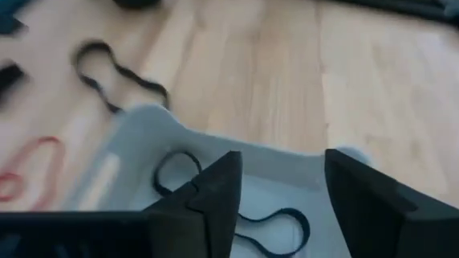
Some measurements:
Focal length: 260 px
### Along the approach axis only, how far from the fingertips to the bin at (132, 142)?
Approximately 81 millimeters.

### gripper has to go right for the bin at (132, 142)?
No.

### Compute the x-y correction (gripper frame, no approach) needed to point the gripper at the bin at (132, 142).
106 millimeters left / 33 millimeters down.

